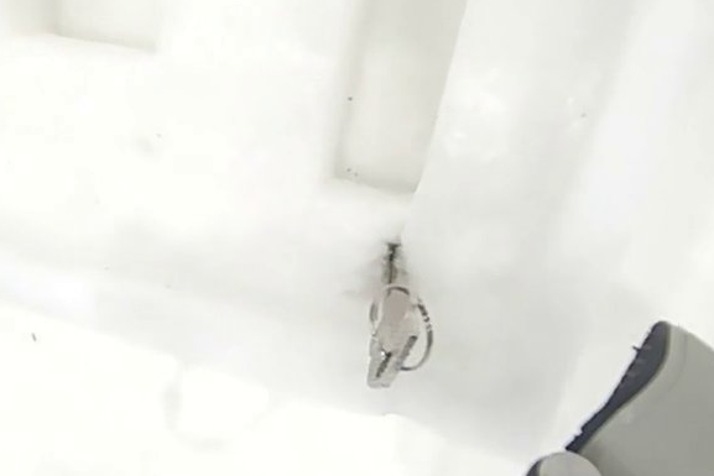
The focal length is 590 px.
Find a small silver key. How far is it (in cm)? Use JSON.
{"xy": [395, 317], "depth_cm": 14.6}
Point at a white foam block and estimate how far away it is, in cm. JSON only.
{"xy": [193, 151], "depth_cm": 15.8}
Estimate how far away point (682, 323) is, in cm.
16.4
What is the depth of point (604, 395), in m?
0.180
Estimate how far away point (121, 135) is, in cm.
16.3
